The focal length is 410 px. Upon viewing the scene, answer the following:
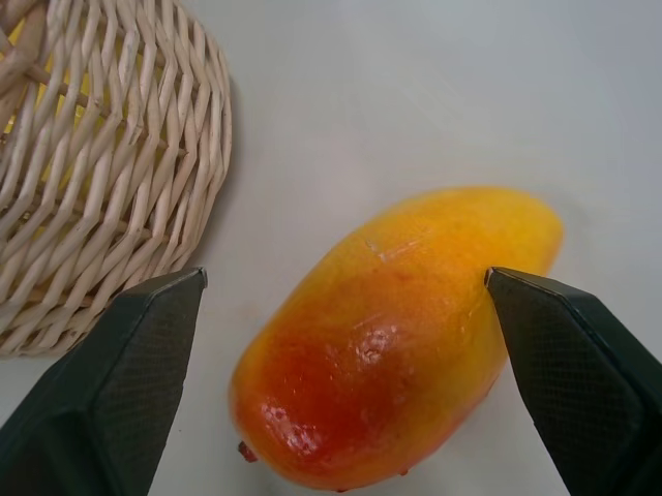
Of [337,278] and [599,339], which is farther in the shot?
[337,278]

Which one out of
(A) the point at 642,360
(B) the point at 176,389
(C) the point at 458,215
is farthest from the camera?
(C) the point at 458,215

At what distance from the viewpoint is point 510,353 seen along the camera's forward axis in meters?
0.09

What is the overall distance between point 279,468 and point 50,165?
103 millimetres

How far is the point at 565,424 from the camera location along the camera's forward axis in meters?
0.07

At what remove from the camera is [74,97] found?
11.5 cm

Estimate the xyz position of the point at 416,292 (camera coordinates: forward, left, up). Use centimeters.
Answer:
(9.9, -2.2, -1.1)

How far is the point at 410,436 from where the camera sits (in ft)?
0.31

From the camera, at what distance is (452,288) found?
0.329 ft

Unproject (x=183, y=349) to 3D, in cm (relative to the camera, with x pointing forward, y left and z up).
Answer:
(8.7, 3.0, -2.2)

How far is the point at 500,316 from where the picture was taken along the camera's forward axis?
0.09m

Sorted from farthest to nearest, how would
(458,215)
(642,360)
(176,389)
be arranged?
(458,215), (176,389), (642,360)

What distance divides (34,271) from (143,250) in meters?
0.03

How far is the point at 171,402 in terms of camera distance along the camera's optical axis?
0.266ft

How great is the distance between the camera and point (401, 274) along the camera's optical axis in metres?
0.10

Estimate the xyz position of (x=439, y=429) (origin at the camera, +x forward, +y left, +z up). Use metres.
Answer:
(0.100, -0.028, -0.045)

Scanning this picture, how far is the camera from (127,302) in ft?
0.24

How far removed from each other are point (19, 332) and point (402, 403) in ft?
0.41

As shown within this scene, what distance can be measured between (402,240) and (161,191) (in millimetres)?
87

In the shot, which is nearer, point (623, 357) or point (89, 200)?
point (623, 357)

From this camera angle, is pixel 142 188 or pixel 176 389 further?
pixel 142 188

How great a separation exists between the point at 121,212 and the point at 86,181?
14 millimetres

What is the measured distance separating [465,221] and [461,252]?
1.0 centimetres
